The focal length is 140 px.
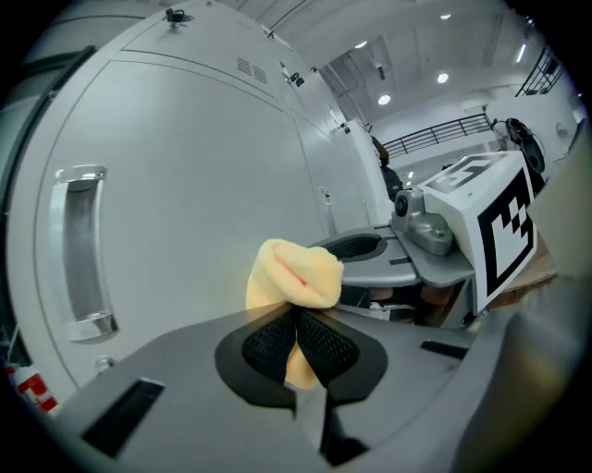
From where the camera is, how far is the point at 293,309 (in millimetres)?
97

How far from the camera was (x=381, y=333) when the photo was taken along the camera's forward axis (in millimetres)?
52

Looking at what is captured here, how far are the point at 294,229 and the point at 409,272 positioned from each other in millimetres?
129

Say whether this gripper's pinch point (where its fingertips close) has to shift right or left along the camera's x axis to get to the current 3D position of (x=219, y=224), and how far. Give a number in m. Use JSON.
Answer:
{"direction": "left", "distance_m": 0.070}

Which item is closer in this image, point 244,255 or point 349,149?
point 244,255

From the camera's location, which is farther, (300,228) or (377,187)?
(377,187)

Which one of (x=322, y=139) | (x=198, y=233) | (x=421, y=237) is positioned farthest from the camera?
(x=322, y=139)

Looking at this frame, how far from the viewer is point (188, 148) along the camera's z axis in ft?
0.300

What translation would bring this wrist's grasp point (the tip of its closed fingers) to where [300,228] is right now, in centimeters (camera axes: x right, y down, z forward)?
(-0.1, -6.1, 7.2)

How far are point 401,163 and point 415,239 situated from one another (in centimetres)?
671.3

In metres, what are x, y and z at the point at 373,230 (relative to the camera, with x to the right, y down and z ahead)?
(0.077, -0.004, 0.127)

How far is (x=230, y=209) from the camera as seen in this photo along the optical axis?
11.6cm

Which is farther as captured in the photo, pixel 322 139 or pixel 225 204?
pixel 322 139

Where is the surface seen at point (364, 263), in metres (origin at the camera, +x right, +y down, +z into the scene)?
(0.047, 0.020, 0.087)

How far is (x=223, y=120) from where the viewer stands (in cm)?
11.8

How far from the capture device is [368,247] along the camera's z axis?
4.76 inches

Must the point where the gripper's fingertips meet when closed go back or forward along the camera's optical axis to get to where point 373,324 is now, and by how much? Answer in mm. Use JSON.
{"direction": "back", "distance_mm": 50}

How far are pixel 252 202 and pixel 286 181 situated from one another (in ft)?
0.212

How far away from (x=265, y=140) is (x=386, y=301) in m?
0.212

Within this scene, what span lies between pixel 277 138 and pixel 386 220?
72.7 cm

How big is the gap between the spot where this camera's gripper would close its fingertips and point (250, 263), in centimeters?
5.7

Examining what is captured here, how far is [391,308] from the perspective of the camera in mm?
76

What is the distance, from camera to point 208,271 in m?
0.095

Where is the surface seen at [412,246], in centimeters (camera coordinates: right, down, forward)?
(8.1, 0.8, 8.0)

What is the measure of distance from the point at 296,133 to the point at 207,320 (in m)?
0.290

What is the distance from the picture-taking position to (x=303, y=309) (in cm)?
9.5

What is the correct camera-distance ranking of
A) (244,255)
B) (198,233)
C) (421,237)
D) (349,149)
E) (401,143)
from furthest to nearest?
(401,143) > (349,149) > (244,255) > (198,233) > (421,237)
